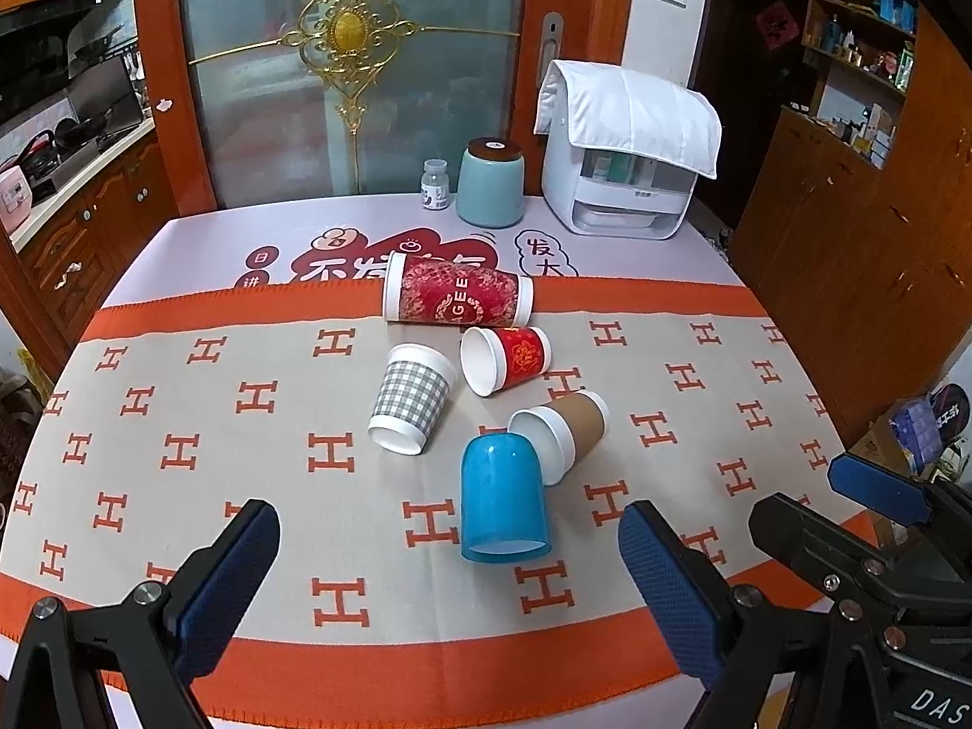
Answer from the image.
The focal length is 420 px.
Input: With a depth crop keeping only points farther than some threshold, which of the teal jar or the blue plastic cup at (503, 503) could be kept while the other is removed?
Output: the teal jar
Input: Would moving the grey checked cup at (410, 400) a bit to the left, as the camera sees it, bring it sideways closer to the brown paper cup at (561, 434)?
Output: no
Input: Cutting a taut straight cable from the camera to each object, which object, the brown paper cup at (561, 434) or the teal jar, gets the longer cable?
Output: the teal jar
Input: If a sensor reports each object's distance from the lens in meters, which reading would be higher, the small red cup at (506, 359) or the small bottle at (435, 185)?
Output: the small bottle
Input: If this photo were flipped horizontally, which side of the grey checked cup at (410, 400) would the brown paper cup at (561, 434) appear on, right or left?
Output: left
